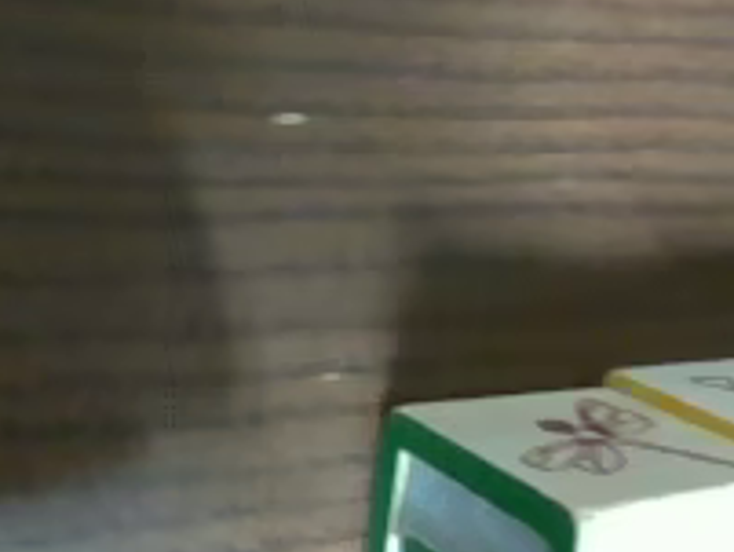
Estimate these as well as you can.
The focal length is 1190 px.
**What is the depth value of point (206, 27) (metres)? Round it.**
0.10

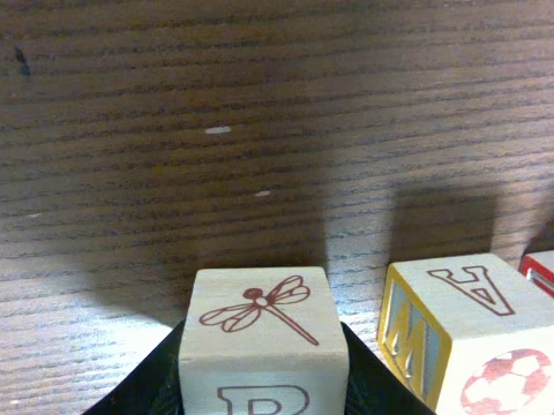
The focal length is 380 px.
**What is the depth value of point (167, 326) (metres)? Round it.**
0.10

